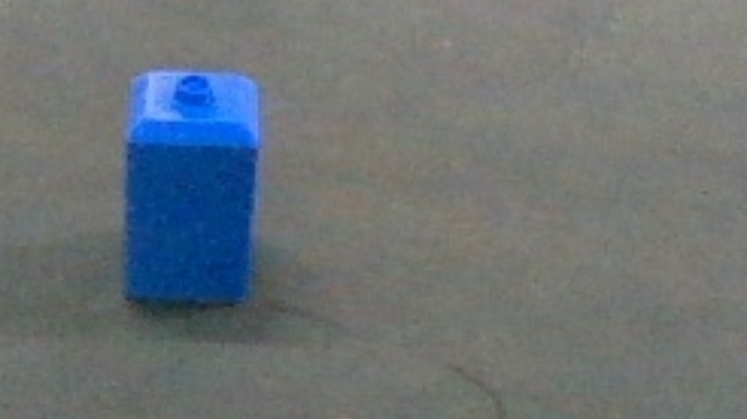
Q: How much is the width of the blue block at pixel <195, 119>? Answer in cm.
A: 4.4
